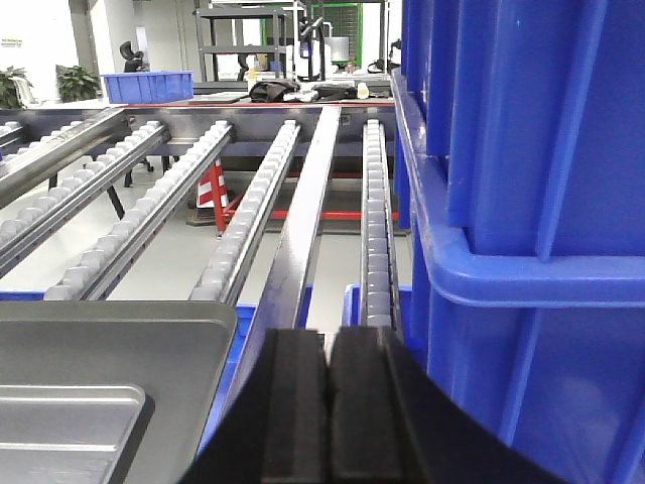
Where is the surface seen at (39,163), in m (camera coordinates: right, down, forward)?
(-0.484, -0.106, 0.862)

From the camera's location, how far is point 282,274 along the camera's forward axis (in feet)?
1.60

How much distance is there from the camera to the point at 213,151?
0.98 metres

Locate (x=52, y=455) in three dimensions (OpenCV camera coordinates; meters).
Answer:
(-0.176, 0.150, 0.328)

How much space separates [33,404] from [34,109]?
1007 mm

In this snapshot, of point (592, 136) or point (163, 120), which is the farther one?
point (163, 120)

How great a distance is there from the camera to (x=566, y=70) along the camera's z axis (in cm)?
19.0

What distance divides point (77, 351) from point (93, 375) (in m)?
0.04

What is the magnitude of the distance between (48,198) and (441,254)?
69.9 centimetres

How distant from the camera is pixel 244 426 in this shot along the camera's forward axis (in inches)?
3.13

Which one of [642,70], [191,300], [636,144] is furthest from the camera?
[191,300]

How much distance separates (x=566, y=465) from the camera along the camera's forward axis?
0.27 m

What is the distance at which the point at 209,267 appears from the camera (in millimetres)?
561

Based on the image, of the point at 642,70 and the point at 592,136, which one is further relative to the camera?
the point at 592,136

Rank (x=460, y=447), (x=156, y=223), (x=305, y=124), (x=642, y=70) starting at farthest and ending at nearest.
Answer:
(x=305, y=124), (x=156, y=223), (x=642, y=70), (x=460, y=447)

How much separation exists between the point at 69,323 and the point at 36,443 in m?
0.12

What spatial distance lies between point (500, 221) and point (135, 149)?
0.91 m

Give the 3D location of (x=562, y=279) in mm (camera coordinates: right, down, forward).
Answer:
(96, 22, 200)

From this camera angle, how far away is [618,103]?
19.4 centimetres

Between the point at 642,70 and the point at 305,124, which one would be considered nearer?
the point at 642,70

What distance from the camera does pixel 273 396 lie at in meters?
0.09

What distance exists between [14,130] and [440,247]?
3.964ft

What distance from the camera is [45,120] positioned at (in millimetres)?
1161
